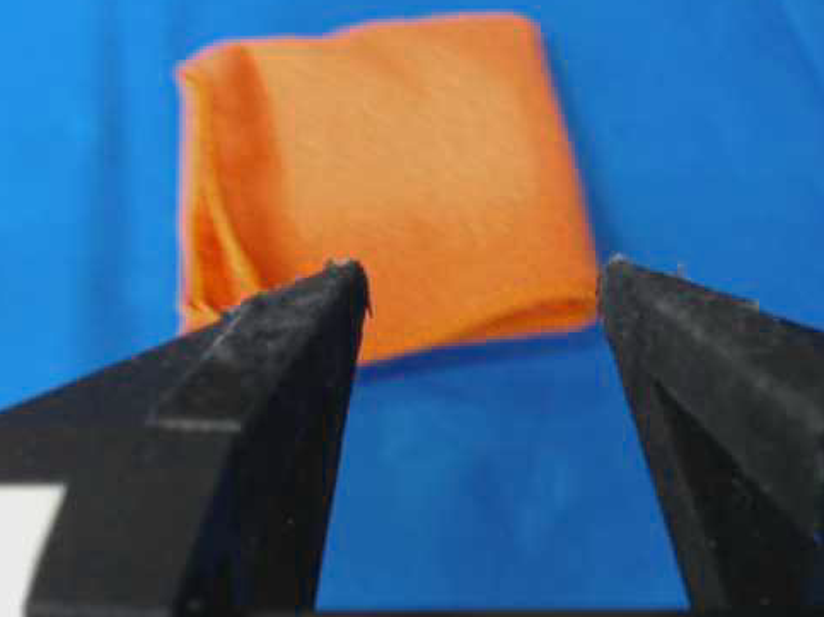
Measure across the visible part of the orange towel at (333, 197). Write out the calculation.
Real size ≈ 14.1 cm
Endpoints: (181, 218), (573, 165)
Size in pixels = √((573 − 181)² + (218 − 165)²) = 396 px
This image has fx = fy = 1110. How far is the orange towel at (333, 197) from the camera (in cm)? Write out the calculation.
Depth = focal length × real size ÷ size in pixels = 1110 × 14.1 ÷ 396 = 39.5 cm
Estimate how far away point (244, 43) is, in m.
0.435
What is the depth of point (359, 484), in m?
0.344
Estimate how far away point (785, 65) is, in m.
0.433
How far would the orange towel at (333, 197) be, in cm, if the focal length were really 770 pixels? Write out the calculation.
Depth = focal length × real size ÷ size in pixels = 770 × 14.1 ÷ 396 = 27.4 cm
